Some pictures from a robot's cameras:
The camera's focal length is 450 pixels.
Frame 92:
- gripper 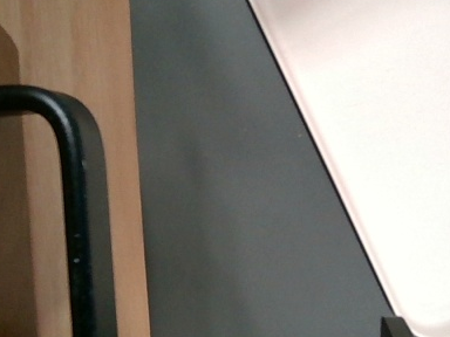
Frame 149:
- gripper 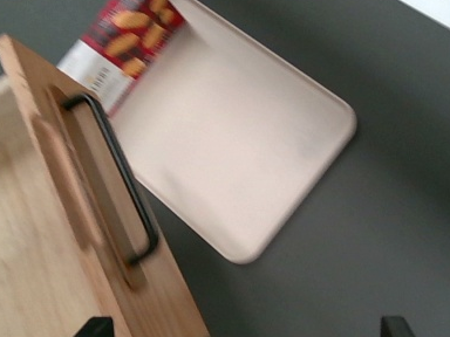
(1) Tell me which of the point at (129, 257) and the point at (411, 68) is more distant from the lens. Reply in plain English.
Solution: The point at (411, 68) is farther.
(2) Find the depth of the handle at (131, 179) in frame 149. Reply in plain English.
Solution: Maybe 0.393 meters.
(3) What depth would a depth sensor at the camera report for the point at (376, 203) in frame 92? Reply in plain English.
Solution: Somewhere near 0.362 meters.
